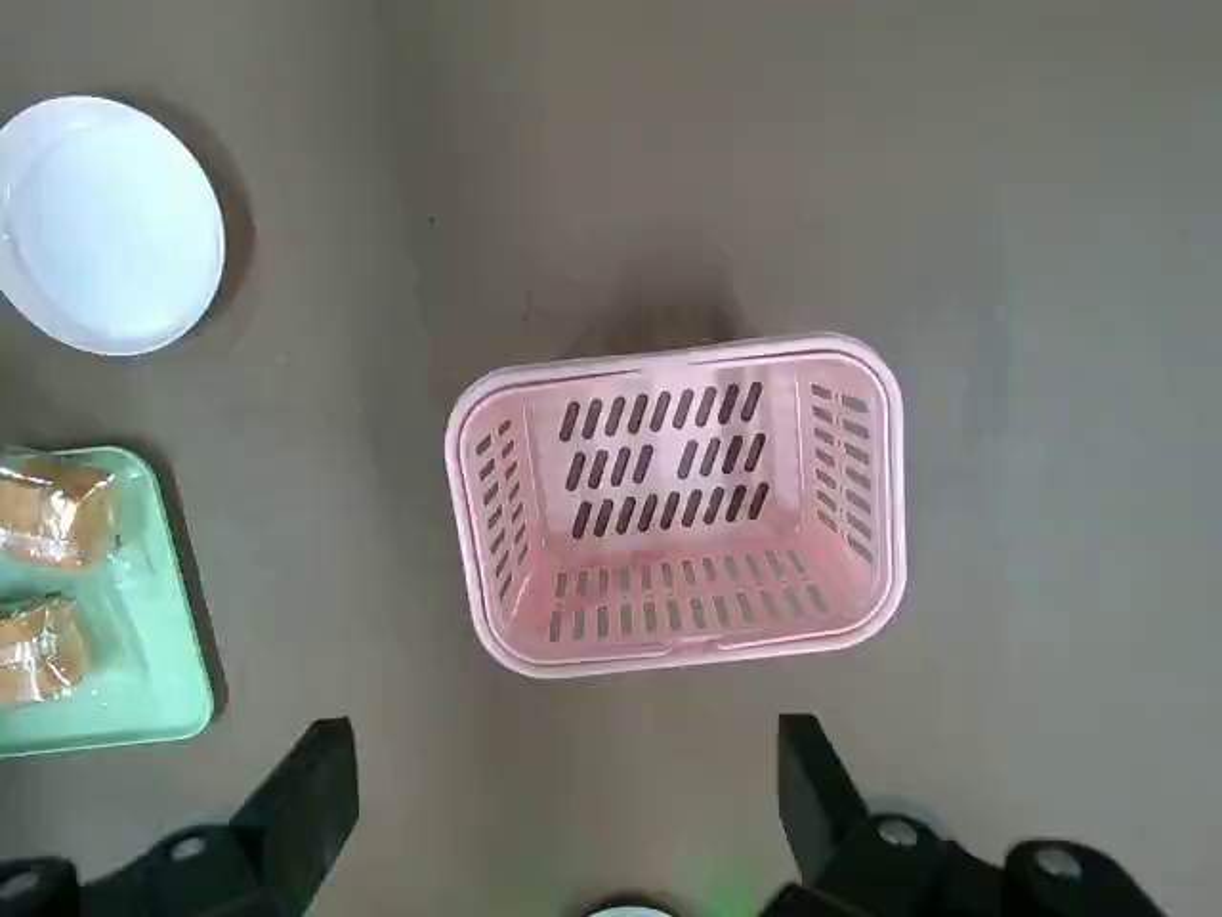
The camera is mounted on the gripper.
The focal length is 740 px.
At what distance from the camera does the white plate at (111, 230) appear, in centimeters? 56.2 centimeters or so.
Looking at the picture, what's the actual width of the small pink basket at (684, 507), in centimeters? Maybe 27.6 centimeters.
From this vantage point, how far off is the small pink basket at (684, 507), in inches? The depth is 24.1 inches.
